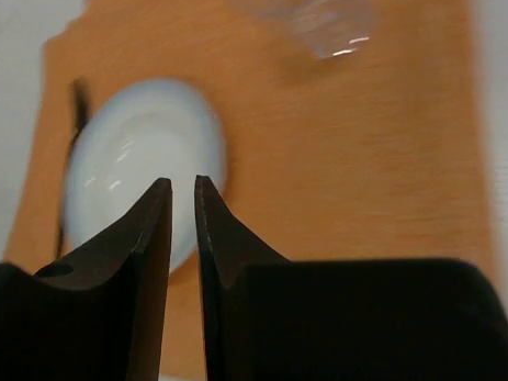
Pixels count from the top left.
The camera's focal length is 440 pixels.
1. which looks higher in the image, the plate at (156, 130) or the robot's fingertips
The plate at (156, 130) is higher in the image.
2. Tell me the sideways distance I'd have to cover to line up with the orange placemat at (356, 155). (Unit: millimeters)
116 millimeters right, roughly.
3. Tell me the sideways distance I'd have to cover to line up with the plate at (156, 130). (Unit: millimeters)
33 millimeters left, roughly.
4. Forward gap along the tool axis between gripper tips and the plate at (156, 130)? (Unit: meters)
Roughly 0.181 meters ahead of the tips.
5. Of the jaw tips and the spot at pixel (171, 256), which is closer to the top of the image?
The jaw tips are closer to the top edge than the spot at pixel (171, 256).
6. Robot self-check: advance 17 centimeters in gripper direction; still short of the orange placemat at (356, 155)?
No
